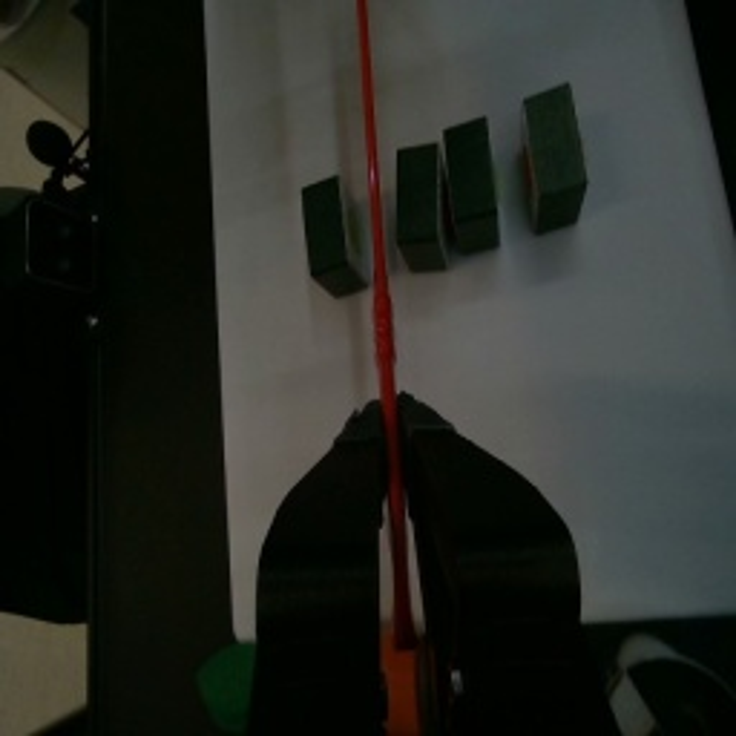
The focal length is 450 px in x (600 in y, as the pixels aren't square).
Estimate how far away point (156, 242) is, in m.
0.321
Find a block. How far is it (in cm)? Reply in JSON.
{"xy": [553, 148], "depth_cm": 19.4}
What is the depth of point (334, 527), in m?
0.078
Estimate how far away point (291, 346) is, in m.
0.271
